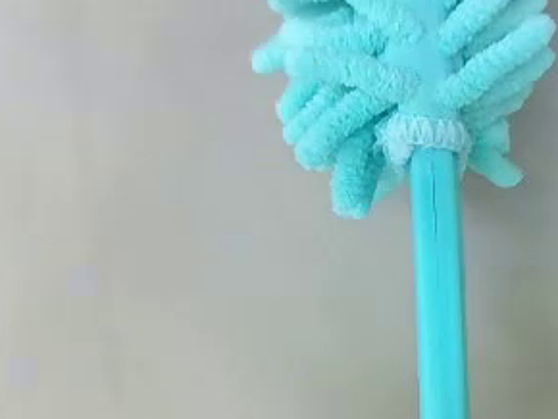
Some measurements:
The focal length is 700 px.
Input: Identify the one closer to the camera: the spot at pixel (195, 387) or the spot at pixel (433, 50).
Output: The spot at pixel (433, 50), I think.
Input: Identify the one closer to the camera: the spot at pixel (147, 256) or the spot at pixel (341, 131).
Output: The spot at pixel (341, 131), I think.
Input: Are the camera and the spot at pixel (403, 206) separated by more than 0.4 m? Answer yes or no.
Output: no
